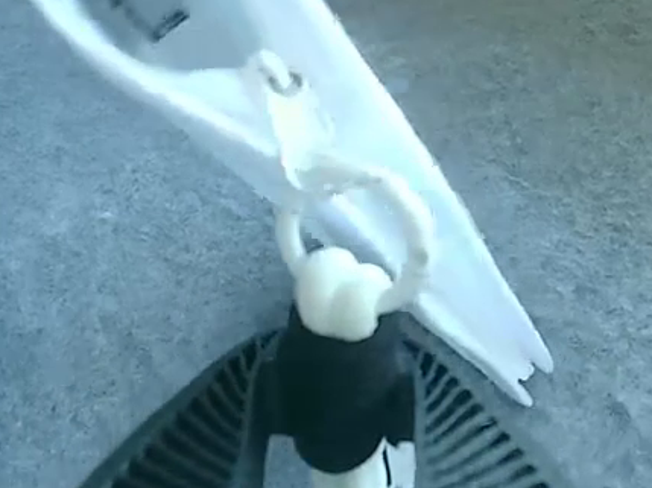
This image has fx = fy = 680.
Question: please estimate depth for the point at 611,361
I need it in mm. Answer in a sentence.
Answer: Its depth is about 275 mm.

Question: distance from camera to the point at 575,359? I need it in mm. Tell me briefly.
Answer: Close to 276 mm.

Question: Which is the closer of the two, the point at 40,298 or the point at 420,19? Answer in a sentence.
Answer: The point at 40,298 is in front.

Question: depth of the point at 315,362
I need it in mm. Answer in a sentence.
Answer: That's 108 mm.

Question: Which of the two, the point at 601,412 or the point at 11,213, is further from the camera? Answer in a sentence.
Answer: The point at 11,213 lies farther out.

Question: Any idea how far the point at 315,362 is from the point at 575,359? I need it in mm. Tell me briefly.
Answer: Straight line: 200 mm.

